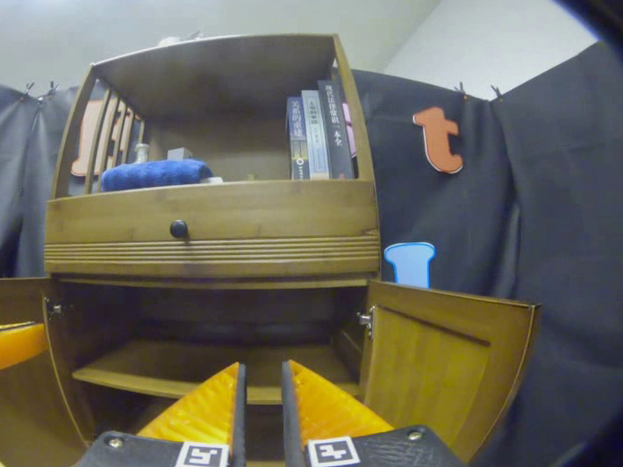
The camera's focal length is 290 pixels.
Range to the inner shelf at (209, 365)? Tell me briefly.
Approximately 50.6 centimetres.
Checking: how far is the blue towel at (156, 174) from my camera right now? Tell me briefly.
39.8 centimetres from the camera.
What's the z-distance of the shoe cabinet at (209, 222) from the camera? Tell me briefly.
Roughly 37.7 centimetres.
How big is the depth gap between the spot at pixel (246, 297) and the spot at pixel (388, 289)? Tell me briefly.
37.6 centimetres farther.
Which has the lower depth value, the spot at pixel (284, 306) or the spot at pixel (382, 116)? Tell me briefly.
Closer: the spot at pixel (284, 306)
With the spot at pixel (473, 356) as zero, what's the depth of the spot at pixel (418, 396)? Tell me briefly.
Estimated 5.6 centimetres.
Please estimate how far the shoe cabinet at (209, 222) lies from the spot at pixel (284, 306). Tell me briefly.
approx 42.4 centimetres
What depth would a depth sensor at the camera report for the spot at pixel (234, 106)? Tell me briefly.
About 72.7 centimetres.
